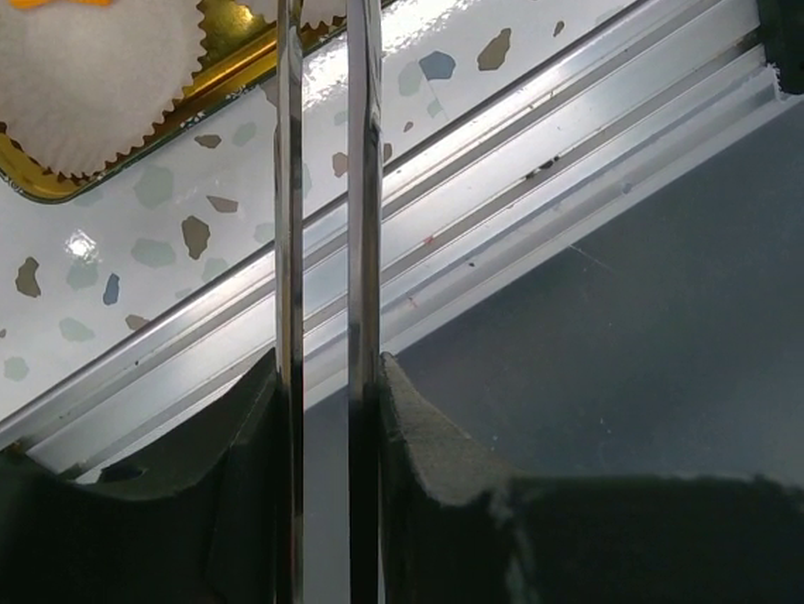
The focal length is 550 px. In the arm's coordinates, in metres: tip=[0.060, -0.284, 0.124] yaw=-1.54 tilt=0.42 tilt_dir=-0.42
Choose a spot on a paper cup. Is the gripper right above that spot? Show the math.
Paper cup: at (78, 78)
Where the gripper would land: (331, 360)
Offset right in the picture ≈ -0.074 m
Offset up in the picture ≈ 0.061 m
Picture right, in the arm's axes = (cos(yaw), sin(yaw)) = (cos(-1.54), sin(-1.54)) = (0.031, -1.000)
Picture up, in the arm's axes = (-sin(yaw), cos(yaw)) = (1.000, 0.031)
Move = offset right × picture right + offset up × picture up = -0.074 × (0.031, -1.000) + 0.061 × (1.000, 0.031) = (0.059, 0.076) m
Goal = tip + move = (0.060, -0.284) + (0.059, 0.076) = (0.119, -0.208) m
Distance to move = √(0.059² + 0.076²) = 0.096 m
Lined up (within 0.02 m)? 0.096 ≥ 0.02, so no
